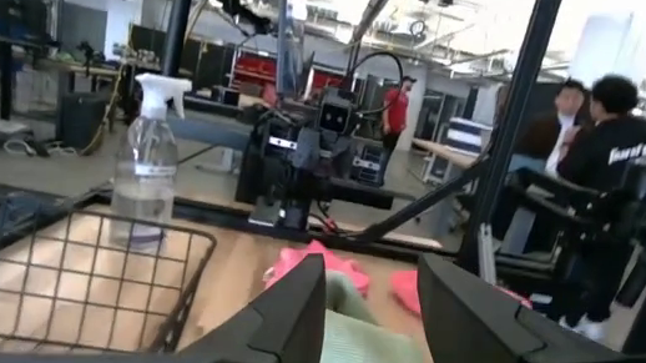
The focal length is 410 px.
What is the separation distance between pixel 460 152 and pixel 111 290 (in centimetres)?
303.8

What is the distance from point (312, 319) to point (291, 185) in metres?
0.70

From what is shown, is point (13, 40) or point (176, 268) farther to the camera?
point (13, 40)

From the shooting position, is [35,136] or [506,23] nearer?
[35,136]

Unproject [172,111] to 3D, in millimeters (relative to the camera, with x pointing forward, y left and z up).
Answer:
(612, 223, 103)

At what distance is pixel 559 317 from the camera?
0.86 m

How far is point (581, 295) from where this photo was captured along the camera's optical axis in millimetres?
855

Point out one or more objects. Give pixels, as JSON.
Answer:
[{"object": "clear spray bottle", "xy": [147, 159]}]

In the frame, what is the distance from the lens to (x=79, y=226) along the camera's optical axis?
2.081 feet

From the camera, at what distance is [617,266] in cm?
83.5

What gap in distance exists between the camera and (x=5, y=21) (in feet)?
12.34

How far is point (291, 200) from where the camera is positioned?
2.598ft

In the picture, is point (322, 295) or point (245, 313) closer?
point (245, 313)

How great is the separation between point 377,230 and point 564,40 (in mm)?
4596

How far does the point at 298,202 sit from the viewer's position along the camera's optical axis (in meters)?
0.79

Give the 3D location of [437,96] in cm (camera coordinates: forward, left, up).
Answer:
(473.9, -134.0, 99.0)

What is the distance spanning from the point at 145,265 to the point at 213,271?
0.09m

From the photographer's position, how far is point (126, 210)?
0.58 metres
